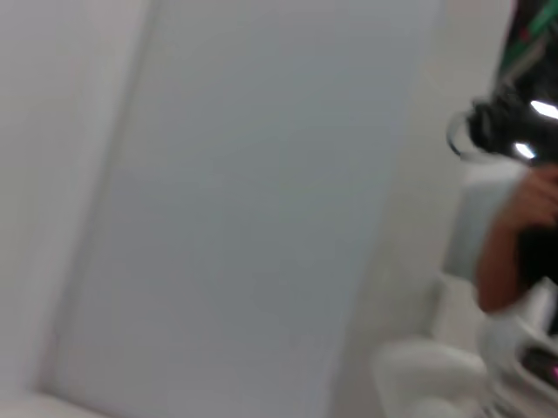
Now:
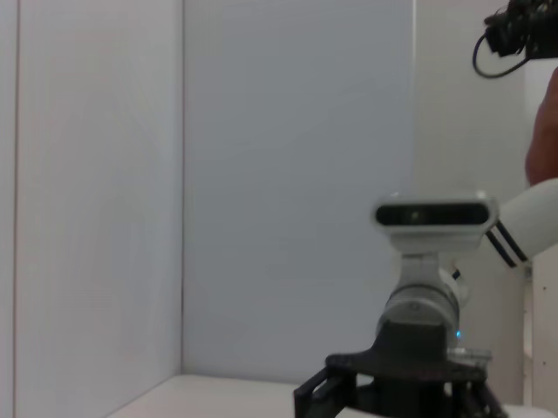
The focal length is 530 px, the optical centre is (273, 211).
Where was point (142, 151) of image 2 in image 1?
[71, 107]
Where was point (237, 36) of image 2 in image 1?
[226, 16]
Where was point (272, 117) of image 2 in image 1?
[237, 121]
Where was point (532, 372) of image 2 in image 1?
out of view
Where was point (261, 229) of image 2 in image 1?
[184, 243]
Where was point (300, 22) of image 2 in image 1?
[301, 28]
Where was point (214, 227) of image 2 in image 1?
[127, 223]
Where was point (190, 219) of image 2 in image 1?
[101, 205]
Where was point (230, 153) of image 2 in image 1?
[175, 145]
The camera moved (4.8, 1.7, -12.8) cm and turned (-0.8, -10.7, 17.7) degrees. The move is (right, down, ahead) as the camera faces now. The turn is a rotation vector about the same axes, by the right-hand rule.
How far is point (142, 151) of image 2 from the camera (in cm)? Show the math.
Match in image 1: (71, 107)
Lens distortion: small
With the camera's turn undone = (71, 107) rotated by (0.8, 10.7, -17.7) degrees = (155, 154)
Parallax in x = 155 − 142 = 13 px
Pixels from centre = 155 − 273 = -118 px
Depth = (focal length × move right − pixels from centre × move ahead) ÷ parallax = (530 × 4.8 − (-118) × (-12.8)) ÷ 13 = (2544 − 1510.4) ÷ 13 = 1033.6 ÷ 13 = 79.5 cm
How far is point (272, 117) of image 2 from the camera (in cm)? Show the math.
Match in image 1: (237, 121)
Lens distortion: small
With the camera's turn undone = (237, 121) rotated by (0.8, 10.7, -17.7) degrees = (308, 114)
Parallax in x = 308 − 272 = 36 px
Pixels from centre = 308 − 273 = 35 px
Depth = (focal length × move right − pixels from centre × move ahead) ÷ parallax = (530 × 4.8 − 35 × (-12.8)) ÷ 36 = (2544 − (-448)) ÷ 36 = 2992 ÷ 36 = 83.1 cm
